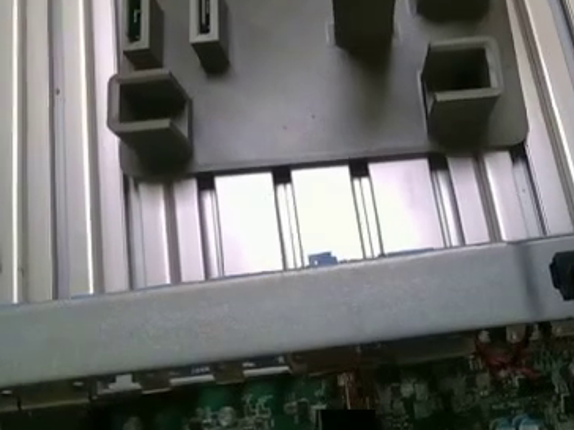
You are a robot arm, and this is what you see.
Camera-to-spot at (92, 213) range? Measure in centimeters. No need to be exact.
approx. 32 cm
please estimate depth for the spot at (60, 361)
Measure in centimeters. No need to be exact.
approx. 13 cm
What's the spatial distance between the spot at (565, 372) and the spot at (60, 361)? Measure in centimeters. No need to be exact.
approx. 21 cm
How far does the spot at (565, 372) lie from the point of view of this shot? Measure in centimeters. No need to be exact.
approx. 26 cm
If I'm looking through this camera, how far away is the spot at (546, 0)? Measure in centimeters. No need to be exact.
approx. 33 cm
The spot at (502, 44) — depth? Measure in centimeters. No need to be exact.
approx. 32 cm
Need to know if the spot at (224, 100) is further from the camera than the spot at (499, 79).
yep
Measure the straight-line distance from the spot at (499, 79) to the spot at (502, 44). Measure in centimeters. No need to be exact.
approx. 6 cm
